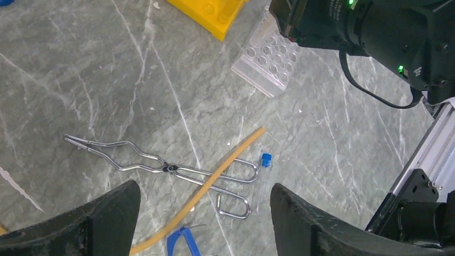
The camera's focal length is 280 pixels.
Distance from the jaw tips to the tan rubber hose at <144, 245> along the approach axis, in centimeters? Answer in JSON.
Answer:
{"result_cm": 3.3}
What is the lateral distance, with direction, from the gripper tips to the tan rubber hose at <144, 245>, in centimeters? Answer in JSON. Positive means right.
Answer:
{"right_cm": -7.4}
